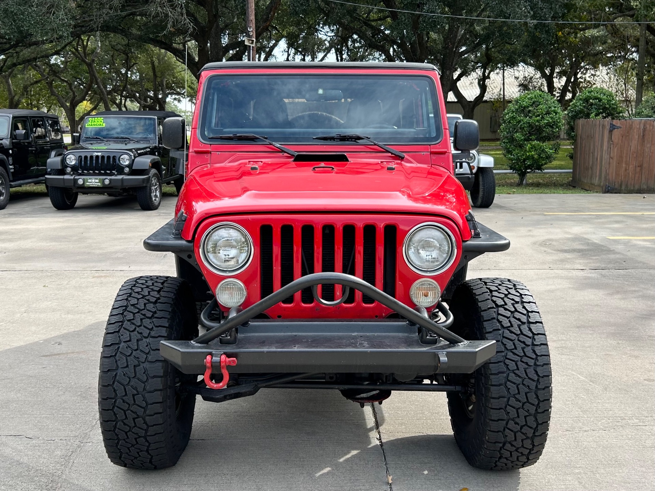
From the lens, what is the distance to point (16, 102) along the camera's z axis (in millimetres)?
39594

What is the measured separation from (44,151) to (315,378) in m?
13.1

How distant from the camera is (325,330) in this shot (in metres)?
2.80

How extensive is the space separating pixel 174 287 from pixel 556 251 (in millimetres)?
6395

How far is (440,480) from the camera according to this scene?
3.13 m

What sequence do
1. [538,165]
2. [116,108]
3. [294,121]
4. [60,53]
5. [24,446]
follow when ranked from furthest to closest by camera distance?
1. [116,108]
2. [60,53]
3. [538,165]
4. [294,121]
5. [24,446]

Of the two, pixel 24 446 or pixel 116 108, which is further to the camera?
pixel 116 108

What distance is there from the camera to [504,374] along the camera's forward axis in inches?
114

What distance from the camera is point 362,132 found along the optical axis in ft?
13.1

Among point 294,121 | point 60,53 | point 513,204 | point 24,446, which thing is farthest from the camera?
point 60,53

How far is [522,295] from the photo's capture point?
10.3ft

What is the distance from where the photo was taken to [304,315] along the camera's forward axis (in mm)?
2941

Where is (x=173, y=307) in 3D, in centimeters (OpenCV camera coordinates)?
(-70, 28, 311)

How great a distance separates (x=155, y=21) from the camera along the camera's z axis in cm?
2014

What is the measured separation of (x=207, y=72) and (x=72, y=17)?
1671 cm

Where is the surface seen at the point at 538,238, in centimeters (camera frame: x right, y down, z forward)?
(291, -10, 942)

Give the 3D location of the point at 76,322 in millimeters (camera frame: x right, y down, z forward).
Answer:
(-2030, 626, 5547)

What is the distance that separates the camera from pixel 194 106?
426cm

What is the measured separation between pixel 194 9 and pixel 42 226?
1573cm

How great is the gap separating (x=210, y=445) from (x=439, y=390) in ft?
4.04

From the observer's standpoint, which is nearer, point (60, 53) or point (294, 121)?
point (294, 121)

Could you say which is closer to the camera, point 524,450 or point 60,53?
point 524,450

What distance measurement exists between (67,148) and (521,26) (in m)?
13.6
